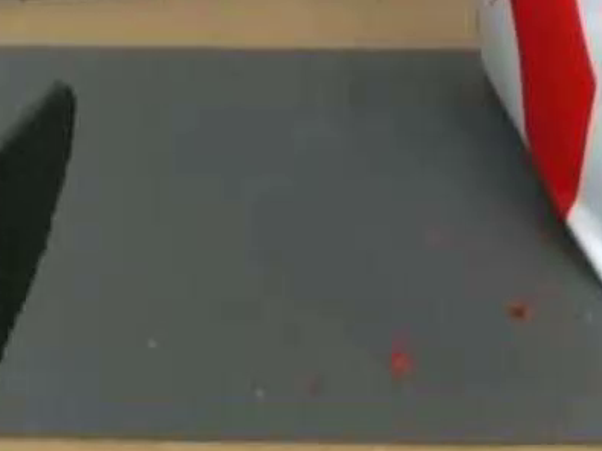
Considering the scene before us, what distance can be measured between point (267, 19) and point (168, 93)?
7.91 inches

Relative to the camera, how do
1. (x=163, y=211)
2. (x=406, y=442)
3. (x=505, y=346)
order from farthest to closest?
(x=163, y=211), (x=505, y=346), (x=406, y=442)

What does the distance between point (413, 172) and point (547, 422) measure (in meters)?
0.191

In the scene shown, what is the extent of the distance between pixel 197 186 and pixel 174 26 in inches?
11.60

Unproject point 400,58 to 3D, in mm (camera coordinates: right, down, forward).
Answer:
(88, -110, 642)

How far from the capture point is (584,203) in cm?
37.1

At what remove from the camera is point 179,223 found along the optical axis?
0.425 meters

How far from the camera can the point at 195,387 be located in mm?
320

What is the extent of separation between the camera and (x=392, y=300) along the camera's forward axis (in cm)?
36.6

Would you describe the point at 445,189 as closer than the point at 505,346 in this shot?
No

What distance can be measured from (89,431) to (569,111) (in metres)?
0.248

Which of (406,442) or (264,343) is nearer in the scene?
(406,442)

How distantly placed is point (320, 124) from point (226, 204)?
0.119 metres

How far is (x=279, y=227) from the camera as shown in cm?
42.1

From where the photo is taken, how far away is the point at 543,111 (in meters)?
0.383

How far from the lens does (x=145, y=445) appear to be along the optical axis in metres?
0.296

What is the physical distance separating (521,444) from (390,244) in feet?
0.429

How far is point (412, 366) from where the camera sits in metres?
0.328

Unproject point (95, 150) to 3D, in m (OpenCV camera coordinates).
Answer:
(-0.137, -0.039, 0.501)

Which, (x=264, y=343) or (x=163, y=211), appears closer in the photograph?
(x=264, y=343)

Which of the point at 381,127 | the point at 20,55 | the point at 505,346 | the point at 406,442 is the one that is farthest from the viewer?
the point at 20,55

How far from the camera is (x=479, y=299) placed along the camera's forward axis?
36.5 cm

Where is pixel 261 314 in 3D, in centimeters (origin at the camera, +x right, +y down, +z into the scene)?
(-1.8, 3.1, 35.8)
